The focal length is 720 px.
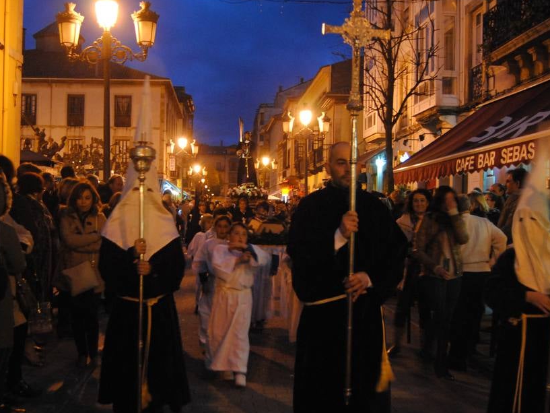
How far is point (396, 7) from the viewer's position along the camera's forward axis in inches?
1186

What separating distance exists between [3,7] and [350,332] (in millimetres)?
13398

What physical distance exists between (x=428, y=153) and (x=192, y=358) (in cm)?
689

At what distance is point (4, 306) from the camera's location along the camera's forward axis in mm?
4741

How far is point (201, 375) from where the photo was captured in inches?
300

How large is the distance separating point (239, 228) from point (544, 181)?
3.58m

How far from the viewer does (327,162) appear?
5.13 m

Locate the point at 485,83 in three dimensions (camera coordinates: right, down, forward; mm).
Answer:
(5851, -3416, 20556)

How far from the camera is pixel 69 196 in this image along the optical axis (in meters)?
8.04

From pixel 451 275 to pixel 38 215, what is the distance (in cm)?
441

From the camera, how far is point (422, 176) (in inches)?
512

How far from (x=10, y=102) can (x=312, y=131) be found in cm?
2576

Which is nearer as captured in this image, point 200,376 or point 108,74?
point 200,376

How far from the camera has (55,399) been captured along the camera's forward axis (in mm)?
6157

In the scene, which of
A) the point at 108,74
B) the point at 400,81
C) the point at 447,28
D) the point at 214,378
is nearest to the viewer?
the point at 214,378

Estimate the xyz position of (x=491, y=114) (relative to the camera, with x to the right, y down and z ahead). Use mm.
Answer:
(4055, -1731, 13837)

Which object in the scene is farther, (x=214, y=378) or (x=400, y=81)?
(x=400, y=81)

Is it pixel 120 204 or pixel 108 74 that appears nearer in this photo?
pixel 120 204

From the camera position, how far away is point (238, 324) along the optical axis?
7.29 m

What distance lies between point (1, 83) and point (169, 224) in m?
11.8

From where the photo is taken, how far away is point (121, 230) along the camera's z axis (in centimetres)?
507

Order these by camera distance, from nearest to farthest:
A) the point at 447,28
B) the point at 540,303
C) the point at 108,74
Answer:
the point at 540,303 < the point at 108,74 < the point at 447,28

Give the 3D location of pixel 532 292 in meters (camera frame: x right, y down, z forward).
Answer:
(1.62, 0.54, 4.62)
